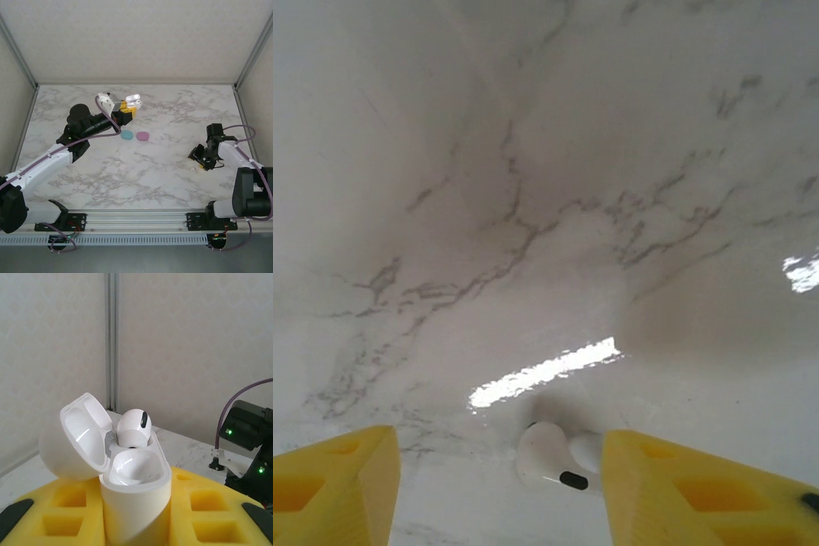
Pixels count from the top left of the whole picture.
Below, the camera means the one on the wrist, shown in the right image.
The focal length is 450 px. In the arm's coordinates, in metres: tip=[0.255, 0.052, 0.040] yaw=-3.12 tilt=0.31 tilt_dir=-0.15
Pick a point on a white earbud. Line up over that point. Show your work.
White earbud: at (557, 458)
Spot straight below the gripper: (535, 367)
Gap right in the picture ≈ 0.009 m
Gap up in the picture ≈ -0.020 m
Picture right, in the arm's axes = (cos(yaw), sin(yaw)) = (cos(-3.12), sin(-3.12)) = (-1.000, -0.022)
Picture up, in the arm's axes = (-sin(yaw), cos(yaw)) = (0.022, -1.000)
Move = gap right × picture right + gap up × picture up = 0.009 × (-1.000, -0.022) + (-0.020) × (0.022, -1.000) = (-0.009, 0.020) m
Goal = tip + move = (0.255, 0.052) + (-0.009, 0.020) = (0.246, 0.072) m
Length of the move = √((-0.009)² + 0.020²) = 0.022 m
Lined up to begin with (within 0.02 m)? 0.022 ≥ 0.02, so no
